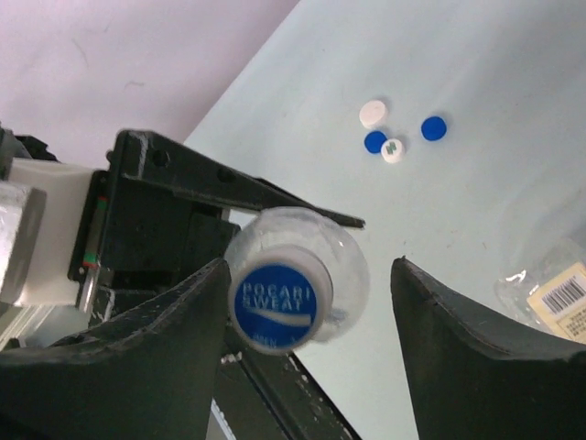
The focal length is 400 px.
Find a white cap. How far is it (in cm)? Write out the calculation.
Location: (282, 284)
Edge pixels: (243, 338), (318, 258)
Apparent span = sqrt((318 - 243)^2 + (338 - 258)^2) = 110 px
Actual span ≈ 3.2 cm
Depth = focal length * actual span / apparent span = 400 * 3.2 / 110 = 11.6 cm
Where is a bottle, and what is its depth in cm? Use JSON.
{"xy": [295, 258], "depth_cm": 11.6}
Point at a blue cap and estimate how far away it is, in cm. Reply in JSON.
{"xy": [432, 127], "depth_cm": 49.8}
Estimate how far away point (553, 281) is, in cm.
31.1
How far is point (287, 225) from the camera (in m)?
0.157
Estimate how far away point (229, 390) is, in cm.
51.1
